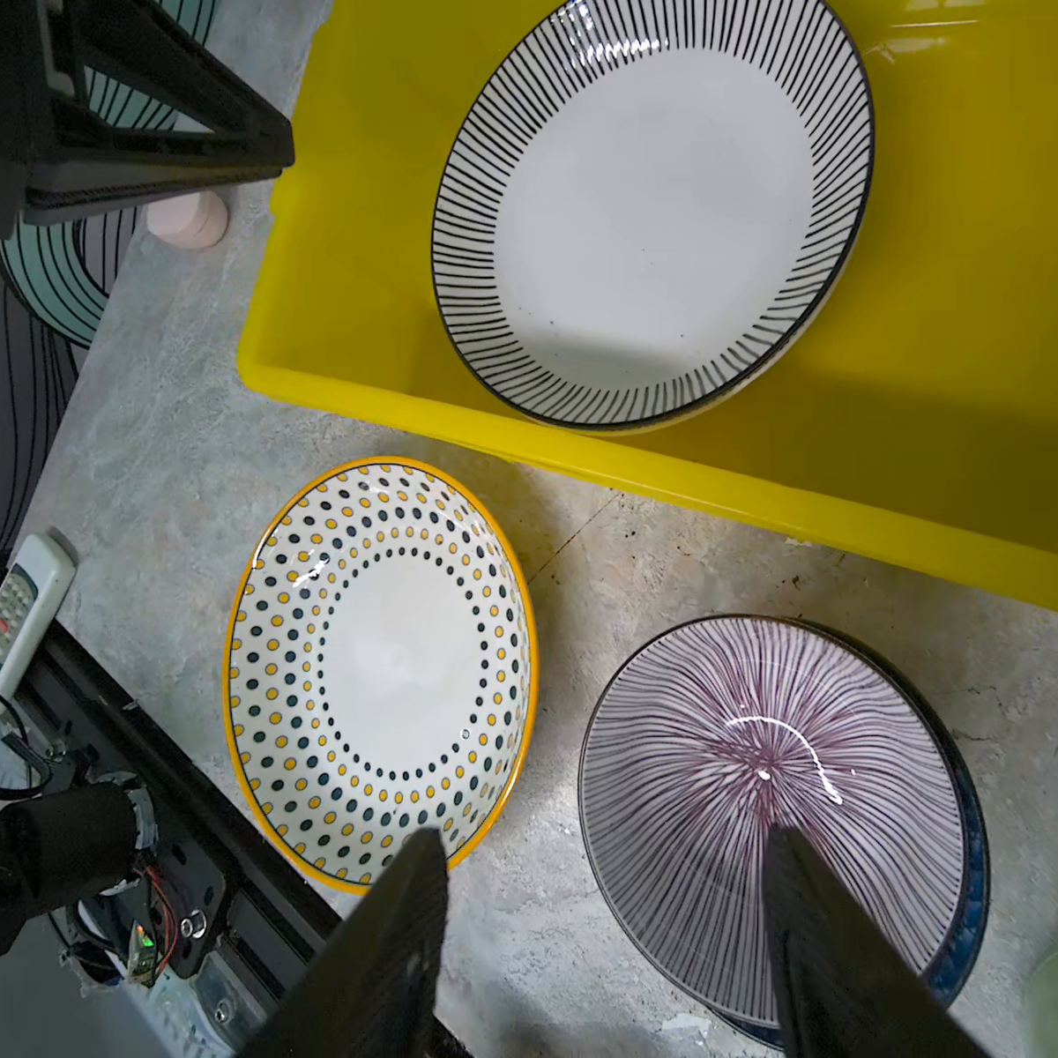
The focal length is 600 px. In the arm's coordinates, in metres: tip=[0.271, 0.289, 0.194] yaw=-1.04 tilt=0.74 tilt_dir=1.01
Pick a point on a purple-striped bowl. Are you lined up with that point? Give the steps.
Purple-striped bowl: pixel (764, 786)
Where the gripper would land if lowered straight down: (741, 727)
Offset right in the image ~ 0.007 m
Offset up in the image ~ -0.019 m
Image right, in the arm's axes = (cos(yaw), sin(yaw)) = (cos(-1.04), sin(-1.04)) = (0.506, -0.862)
Image up, in the arm's axes = (-sin(yaw), cos(yaw)) = (0.862, 0.506)
Move = offset right * image right + offset up * image up = 0.007 * (0.506, -0.862) + (-0.019) * (0.862, 0.506) = (-0.013, -0.016) m
New position = tip + move = (0.271, 0.289) + (-0.013, -0.016) = (0.258, 0.273) m
Length of the move = sqrt((-0.013)**2 + (-0.016)**2) = 0.021 m
Lined up (within 0.02 m)? 0.021 >= 0.02, so no
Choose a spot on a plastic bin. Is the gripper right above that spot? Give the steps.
Plastic bin: pixel (738, 509)
Where the gripper would land if lowered straight down: (741, 727)
Offset right in the image ~ 0.011 m
Offset up in the image ~ 0.068 m
Image right, in the arm's axes = (cos(yaw), sin(yaw)) = (cos(-1.04), sin(-1.04)) = (0.506, -0.862)
Image up, in the arm's axes = (-sin(yaw), cos(yaw)) = (0.862, 0.506)
Move = offset right * image right + offset up * image up = 0.011 * (0.506, -0.862) + 0.068 * (0.862, 0.506) = (0.064, 0.025) m
New position = tip + move = (0.271, 0.289) + (0.064, 0.025) = (0.335, 0.314) m
Length of the move = sqrt(0.064**2 + 0.025**2) = 0.069 m
Lined up (within 0.02 m)? 0.069 >= 0.02, so no
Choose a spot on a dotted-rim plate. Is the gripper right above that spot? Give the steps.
Dotted-rim plate: pixel (381, 676)
Where the gripper would land if lowered straight down: (741, 727)
Offset right in the image ~ -0.206 m
Offset up in the image ~ 0.009 m
Image right, in the arm's axes = (cos(yaw), sin(yaw)) = (cos(-1.04), sin(-1.04)) = (0.506, -0.862)
Image up, in the arm's axes = (-sin(yaw), cos(yaw)) = (0.862, 0.506)
Move = offset right * image right + offset up * image up = -0.206 * (0.506, -0.862) + 0.009 * (0.862, 0.506) = (-0.096, 0.182) m
New position = tip + move = (0.271, 0.289) + (-0.096, 0.182) = (0.175, 0.471) m
Length of the move = sqrt((-0.096)**2 + 0.182**2) = 0.206 m
Lined up (within 0.02 m)? 0.206 >= 0.02, so no
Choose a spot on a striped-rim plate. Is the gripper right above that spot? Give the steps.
Striped-rim plate: pixel (650, 200)
Where the gripper would land if lowered straight down: (741, 727)
Offset right in the image ~ -0.037 m
Offset up in the image ~ 0.226 m
Image right, in the arm's axes = (cos(yaw), sin(yaw)) = (cos(-1.04), sin(-1.04)) = (0.506, -0.862)
Image up, in the arm's axes = (-sin(yaw), cos(yaw)) = (0.862, 0.506)
Move = offset right * image right + offset up * image up = -0.037 * (0.506, -0.862) + 0.226 * (0.862, 0.506) = (0.176, 0.146) m
New position = tip + move = (0.271, 0.289) + (0.176, 0.146) = (0.447, 0.435) m
Length of the move = sqrt(0.176**2 + 0.146**2) = 0.229 m
Lined up (within 0.02 m)? 0.229 >= 0.02, so no
